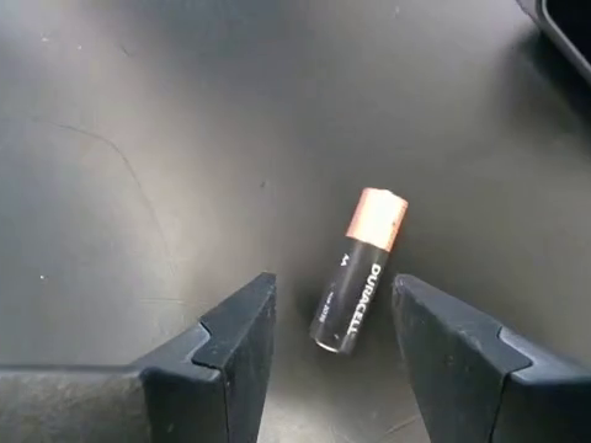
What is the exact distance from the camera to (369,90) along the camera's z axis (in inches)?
5.36

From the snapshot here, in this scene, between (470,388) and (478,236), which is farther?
(478,236)

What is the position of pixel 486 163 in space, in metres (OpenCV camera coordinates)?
(0.062, -0.019, 0.128)

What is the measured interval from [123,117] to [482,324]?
135mm

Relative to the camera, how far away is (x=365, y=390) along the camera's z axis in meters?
0.12

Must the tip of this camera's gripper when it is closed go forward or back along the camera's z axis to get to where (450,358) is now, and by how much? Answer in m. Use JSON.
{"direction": "back", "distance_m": 0.037}

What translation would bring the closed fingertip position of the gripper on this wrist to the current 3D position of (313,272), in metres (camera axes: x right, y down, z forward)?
(-0.005, -0.003, 0.022)

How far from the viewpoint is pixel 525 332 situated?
121mm

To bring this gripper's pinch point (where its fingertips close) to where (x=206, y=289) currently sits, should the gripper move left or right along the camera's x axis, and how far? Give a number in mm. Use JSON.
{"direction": "left", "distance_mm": 42}

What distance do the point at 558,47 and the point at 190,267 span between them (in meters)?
0.14

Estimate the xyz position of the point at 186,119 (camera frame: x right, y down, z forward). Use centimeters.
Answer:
(-3.9, -3.6, 14.3)

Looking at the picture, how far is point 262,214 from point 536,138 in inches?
3.64

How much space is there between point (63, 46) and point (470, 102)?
152mm

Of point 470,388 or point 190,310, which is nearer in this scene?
point 470,388

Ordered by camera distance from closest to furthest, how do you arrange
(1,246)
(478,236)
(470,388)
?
(470,388) → (478,236) → (1,246)

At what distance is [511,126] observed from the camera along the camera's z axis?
129 mm

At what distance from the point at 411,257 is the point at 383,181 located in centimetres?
2.7

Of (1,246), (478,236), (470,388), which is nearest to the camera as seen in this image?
(470,388)

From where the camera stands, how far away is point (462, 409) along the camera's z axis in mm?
68

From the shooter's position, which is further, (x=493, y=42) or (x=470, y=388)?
(x=493, y=42)

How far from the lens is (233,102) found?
0.14 metres

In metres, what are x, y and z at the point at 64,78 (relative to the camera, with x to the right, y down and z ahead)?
(-0.088, -0.055, 0.152)

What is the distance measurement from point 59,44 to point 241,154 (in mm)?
87

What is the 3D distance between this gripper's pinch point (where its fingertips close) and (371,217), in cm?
3.0

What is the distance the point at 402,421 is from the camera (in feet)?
0.40

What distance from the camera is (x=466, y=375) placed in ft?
0.22

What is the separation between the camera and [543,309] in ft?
0.40
